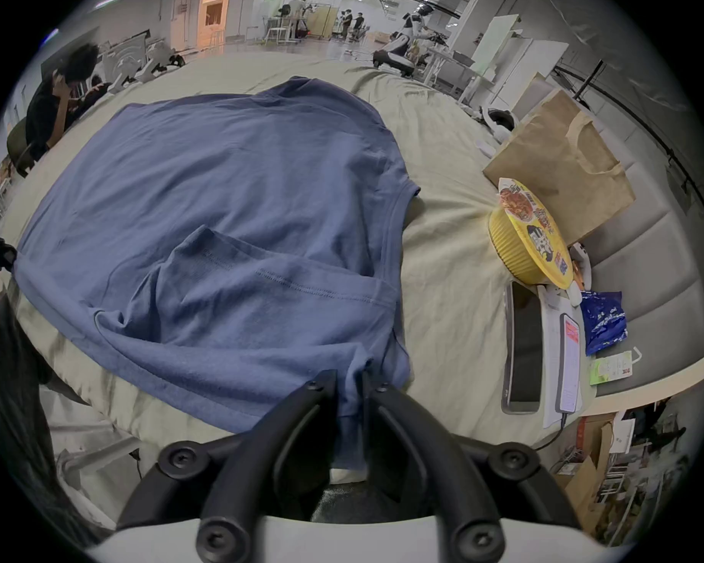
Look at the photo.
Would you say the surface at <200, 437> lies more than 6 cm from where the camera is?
Yes
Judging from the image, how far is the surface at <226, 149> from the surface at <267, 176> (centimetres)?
8.4
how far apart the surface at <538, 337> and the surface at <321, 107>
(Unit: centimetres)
45.9
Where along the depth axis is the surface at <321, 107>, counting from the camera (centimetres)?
26.9
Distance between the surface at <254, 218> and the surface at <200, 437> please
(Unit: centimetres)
18.5
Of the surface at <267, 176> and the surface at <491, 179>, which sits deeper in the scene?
surface at <491, 179>
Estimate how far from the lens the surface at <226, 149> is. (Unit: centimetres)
21.0
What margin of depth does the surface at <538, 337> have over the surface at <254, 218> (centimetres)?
3.7
